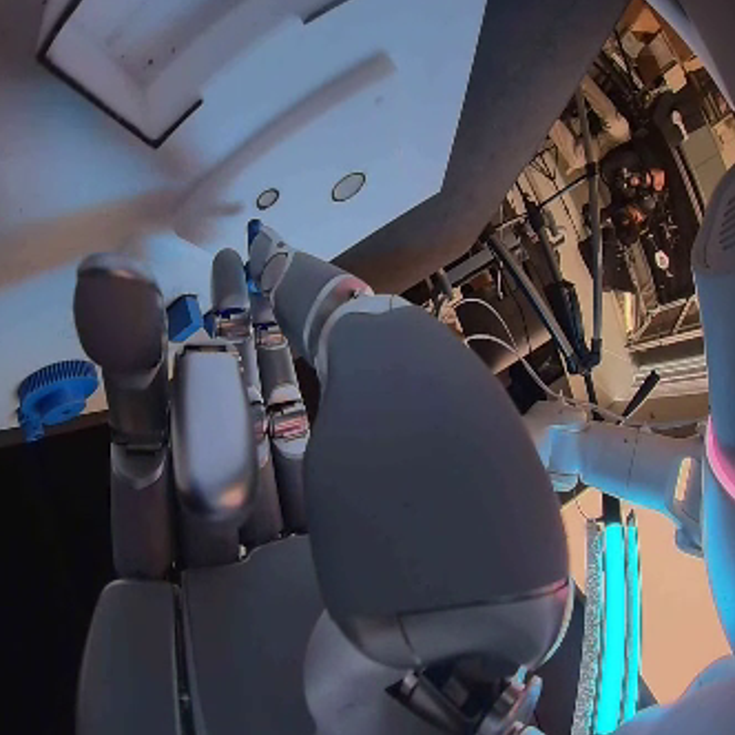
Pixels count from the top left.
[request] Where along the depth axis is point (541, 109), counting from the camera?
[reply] Estimated at 19.8 cm.
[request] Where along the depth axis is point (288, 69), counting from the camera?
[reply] Estimated at 7.9 cm.
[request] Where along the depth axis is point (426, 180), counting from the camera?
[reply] Estimated at 21.8 cm.
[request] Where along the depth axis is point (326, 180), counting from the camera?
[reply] Estimated at 14.5 cm.
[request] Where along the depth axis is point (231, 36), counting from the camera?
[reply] Estimated at 4.9 cm.
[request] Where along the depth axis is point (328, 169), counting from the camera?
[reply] Estimated at 13.7 cm.
